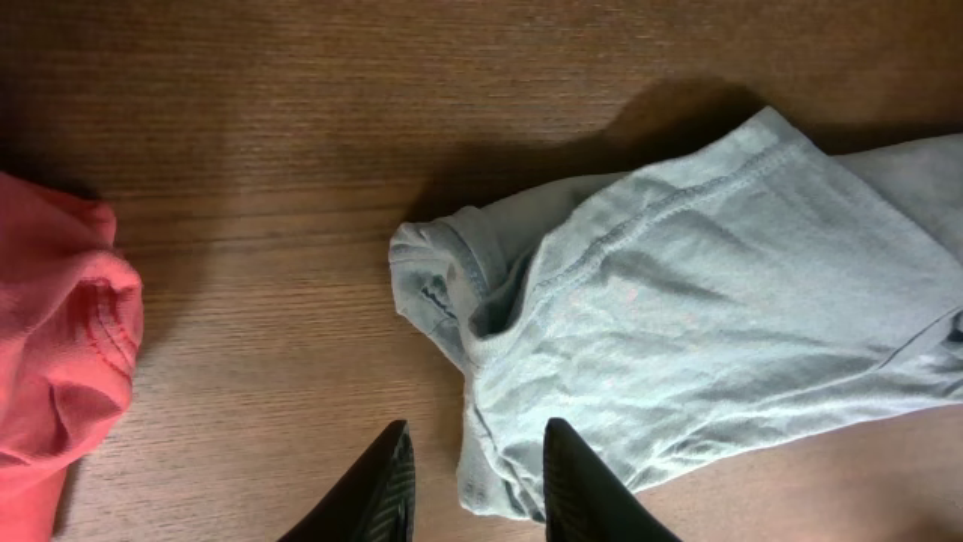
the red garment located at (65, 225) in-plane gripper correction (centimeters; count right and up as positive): (-9.7, 3.2)
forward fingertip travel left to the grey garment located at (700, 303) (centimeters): 9.1
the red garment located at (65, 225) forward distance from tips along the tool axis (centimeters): 3.6
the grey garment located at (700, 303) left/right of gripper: right
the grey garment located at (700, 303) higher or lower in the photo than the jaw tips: higher
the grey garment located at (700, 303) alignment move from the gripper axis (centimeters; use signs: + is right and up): (8.3, -2.0)
